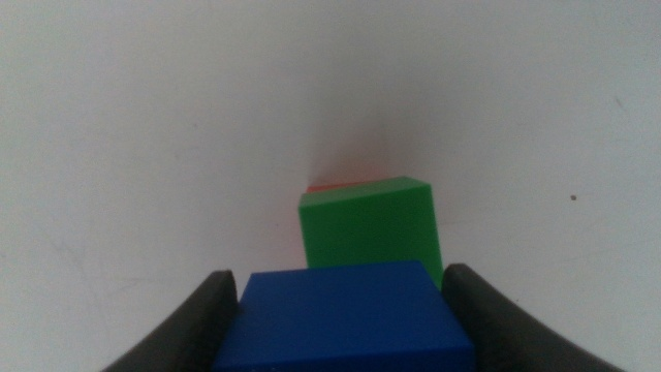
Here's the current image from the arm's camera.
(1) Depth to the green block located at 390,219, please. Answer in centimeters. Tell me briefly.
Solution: It's 17.7 cm away.
